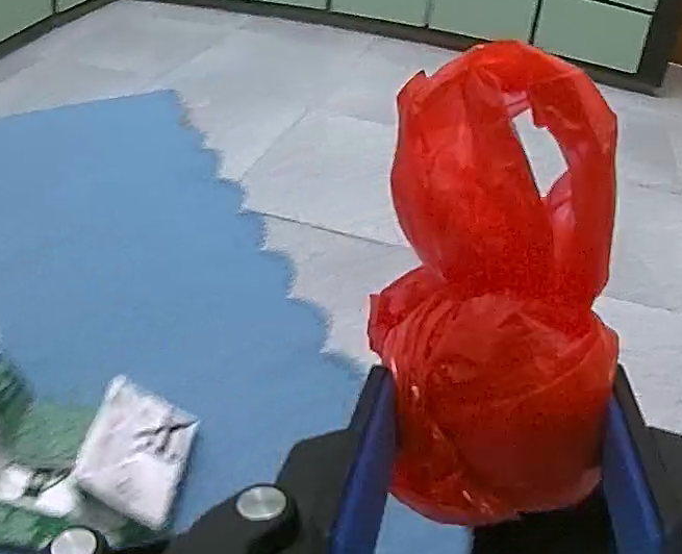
3D dist the knotted red plastic bag at (499, 277) to the point at (333, 122)	152cm
farthest of the point at (566, 327) and the point at (642, 102)	the point at (642, 102)
the knotted red plastic bag at (499, 277) depth	12cm
the point at (112, 25) depth value	213cm
farther item, the point at (627, 413) vs the point at (333, 122)	the point at (333, 122)
distance camera to the point at (299, 470)	10cm
